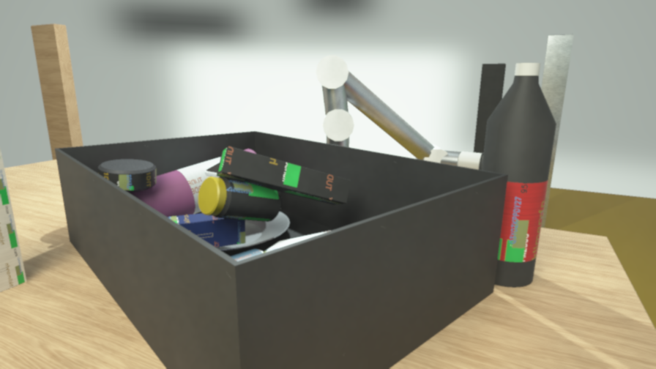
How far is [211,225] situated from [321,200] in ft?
0.59

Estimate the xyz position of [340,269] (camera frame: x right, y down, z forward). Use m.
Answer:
(0.011, 0.070, 0.331)

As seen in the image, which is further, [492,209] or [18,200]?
[18,200]

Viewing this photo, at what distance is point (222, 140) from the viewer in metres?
0.89

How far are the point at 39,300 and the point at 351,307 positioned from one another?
446mm

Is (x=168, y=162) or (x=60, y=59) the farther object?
(x=60, y=59)

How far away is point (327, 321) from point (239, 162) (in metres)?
0.31

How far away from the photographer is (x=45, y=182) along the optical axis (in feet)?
3.72

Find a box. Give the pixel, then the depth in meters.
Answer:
[282, 176], 0.599 meters

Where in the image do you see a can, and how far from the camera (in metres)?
[129,173], 0.623 metres

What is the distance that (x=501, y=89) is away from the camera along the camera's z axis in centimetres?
257.0

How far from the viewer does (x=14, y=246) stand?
0.56m

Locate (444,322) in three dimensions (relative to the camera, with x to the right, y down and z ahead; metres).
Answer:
(0.139, 0.165, 0.479)

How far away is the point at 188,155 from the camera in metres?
0.84

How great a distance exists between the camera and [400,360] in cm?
42.5

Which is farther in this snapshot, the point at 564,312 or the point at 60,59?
the point at 60,59

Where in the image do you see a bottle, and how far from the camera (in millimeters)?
(526,168), 535 millimeters

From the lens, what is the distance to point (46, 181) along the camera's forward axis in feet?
3.75

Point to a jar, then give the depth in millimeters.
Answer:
(238, 200), 582 millimeters

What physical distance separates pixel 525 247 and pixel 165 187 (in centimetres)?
58.0

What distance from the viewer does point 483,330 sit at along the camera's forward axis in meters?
0.48
